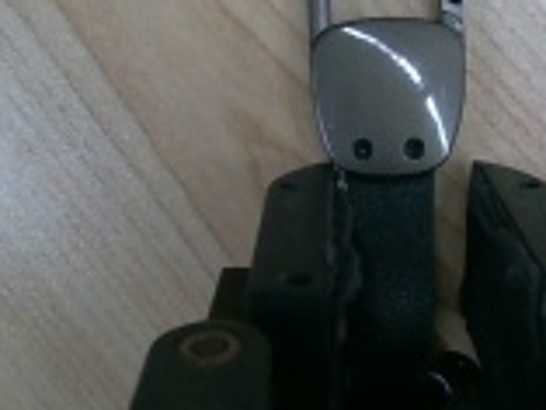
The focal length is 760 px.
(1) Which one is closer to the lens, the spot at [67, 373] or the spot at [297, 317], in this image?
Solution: spot at [297, 317]
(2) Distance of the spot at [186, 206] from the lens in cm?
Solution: 11.4
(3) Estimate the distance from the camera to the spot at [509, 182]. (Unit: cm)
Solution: 8.5
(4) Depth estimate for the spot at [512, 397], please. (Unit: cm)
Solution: 7.5
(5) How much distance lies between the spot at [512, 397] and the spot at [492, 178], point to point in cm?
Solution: 2.5
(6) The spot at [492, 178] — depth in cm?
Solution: 8.5
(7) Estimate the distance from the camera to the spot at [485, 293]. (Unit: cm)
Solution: 8.4
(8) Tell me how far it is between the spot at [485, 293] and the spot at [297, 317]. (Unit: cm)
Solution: 2.6
